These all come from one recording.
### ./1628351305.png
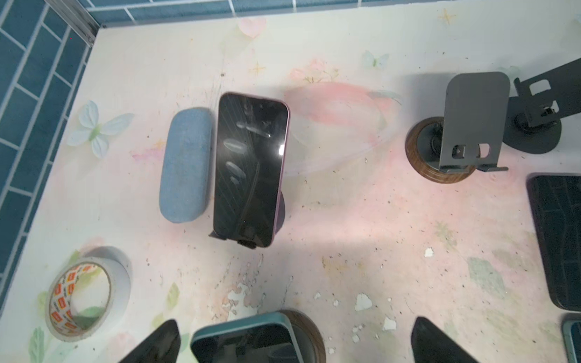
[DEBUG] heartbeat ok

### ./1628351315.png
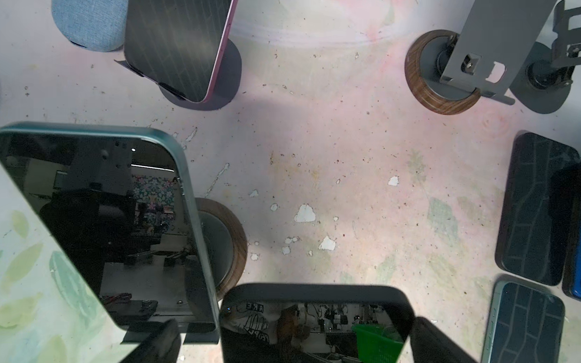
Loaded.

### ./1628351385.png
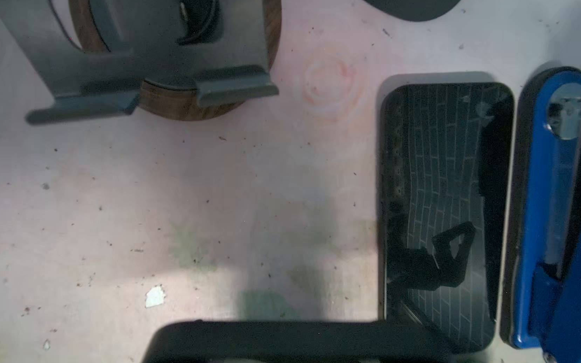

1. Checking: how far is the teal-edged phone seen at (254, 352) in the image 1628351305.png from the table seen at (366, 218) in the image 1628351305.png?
Approximately 20.5 centimeters.
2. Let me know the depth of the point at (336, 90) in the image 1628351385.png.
The camera is 12.7 centimeters from the point at (336, 90) in the image 1628351385.png.
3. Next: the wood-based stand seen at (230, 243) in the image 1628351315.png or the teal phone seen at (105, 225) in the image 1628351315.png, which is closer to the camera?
I'd say the teal phone.
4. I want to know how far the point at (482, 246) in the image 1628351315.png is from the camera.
That's 24.5 centimeters.
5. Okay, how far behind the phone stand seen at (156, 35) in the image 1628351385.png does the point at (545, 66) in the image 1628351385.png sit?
Something like 6.5 centimeters.
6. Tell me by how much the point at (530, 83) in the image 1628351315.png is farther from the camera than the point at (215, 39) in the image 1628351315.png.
I'd say 11.0 centimeters.
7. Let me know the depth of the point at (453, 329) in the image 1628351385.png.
Its depth is about 13.5 centimeters.
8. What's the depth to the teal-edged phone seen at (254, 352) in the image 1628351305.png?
Maybe 16.0 centimeters.
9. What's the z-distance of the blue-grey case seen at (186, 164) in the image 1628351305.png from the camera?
32.8 centimeters from the camera.
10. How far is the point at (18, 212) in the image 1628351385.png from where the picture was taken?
The camera is 11.7 centimeters from the point at (18, 212) in the image 1628351385.png.
